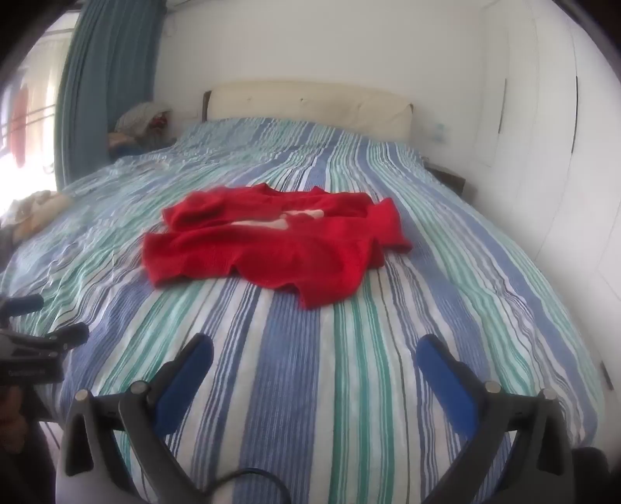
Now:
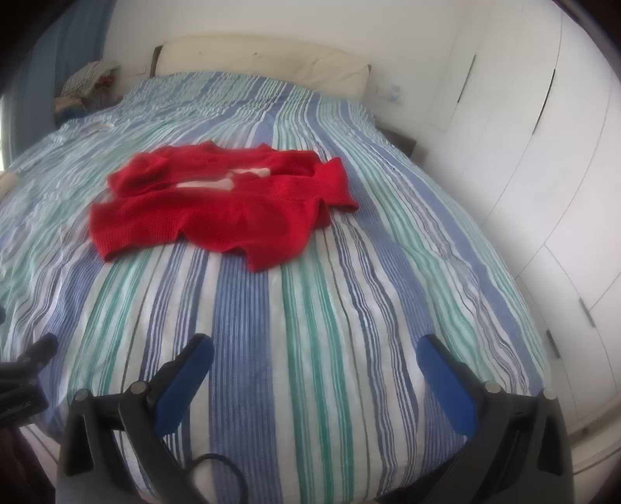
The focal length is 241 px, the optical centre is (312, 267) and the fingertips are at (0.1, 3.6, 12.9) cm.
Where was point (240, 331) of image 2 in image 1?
[287, 365]
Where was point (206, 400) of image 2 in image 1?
[241, 429]
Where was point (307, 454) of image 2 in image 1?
[342, 495]
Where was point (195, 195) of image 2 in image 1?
[249, 233]
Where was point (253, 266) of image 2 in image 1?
[305, 304]
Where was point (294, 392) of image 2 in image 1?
[337, 431]
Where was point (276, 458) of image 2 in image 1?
[307, 495]
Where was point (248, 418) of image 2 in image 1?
[284, 453]
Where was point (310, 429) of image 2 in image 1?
[349, 468]
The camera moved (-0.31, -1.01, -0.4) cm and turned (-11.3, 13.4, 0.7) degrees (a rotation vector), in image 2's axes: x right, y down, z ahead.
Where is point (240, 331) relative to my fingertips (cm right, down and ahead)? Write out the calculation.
In image 1: (287, 365)
Lens distortion: too large to triangulate
Estimated depth ≈ 20.1 cm
Right of the camera ≈ -6.4 cm
Down from the camera ≈ 5.6 cm
Offset = (right, down, depth) - fingertips = (-6.4, 5.6, 20.1) - (0.1, 3.6, 12.9) = (-6.5, 2.0, 7.2) cm
Between the fingers? no
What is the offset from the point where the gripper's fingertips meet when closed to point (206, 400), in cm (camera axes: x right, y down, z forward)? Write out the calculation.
In image 1: (241, 429)
Lens distortion: too large to triangulate
Estimated depth ≈ 15.1 cm
Right of the camera ≈ -8.1 cm
Down from the camera ≈ 10.2 cm
Offset = (right, down, depth) - fingertips = (-8.1, 10.2, 15.1) - (0.1, 3.6, 12.9) = (-8.2, 6.6, 2.2) cm
Between the fingers? no
